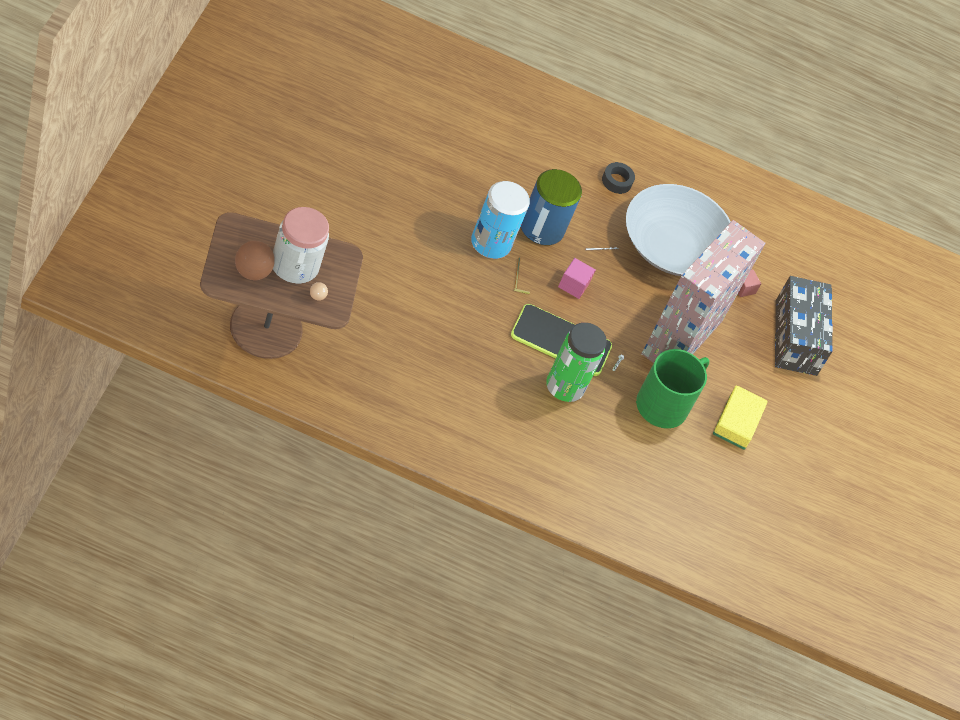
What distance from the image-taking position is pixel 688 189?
12.453ft

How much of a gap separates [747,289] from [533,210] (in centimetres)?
37.3

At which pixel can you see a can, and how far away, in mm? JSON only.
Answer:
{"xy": [500, 219], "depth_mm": 3593}

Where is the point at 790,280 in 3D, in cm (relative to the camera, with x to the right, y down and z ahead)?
(49.4, -12.6, 370.4)

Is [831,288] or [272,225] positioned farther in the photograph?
[831,288]

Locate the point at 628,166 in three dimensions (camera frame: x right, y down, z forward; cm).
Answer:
(24.4, -31.8, 383.0)

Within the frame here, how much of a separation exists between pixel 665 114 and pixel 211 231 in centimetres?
191.2

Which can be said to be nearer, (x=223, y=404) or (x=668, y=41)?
(x=223, y=404)

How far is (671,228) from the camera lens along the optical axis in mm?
3796

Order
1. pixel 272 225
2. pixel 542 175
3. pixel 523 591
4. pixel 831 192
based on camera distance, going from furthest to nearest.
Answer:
pixel 831 192, pixel 523 591, pixel 542 175, pixel 272 225

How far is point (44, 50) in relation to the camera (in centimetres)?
298.2

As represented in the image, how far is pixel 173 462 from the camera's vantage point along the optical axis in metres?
4.444

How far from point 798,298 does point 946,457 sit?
0.341 m

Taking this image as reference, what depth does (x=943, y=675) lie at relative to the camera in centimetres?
343.6

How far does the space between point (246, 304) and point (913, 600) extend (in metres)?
1.092

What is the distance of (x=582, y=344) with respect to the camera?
345.2 centimetres

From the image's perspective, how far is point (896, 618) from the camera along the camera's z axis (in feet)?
11.395

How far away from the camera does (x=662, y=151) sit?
12.771 feet
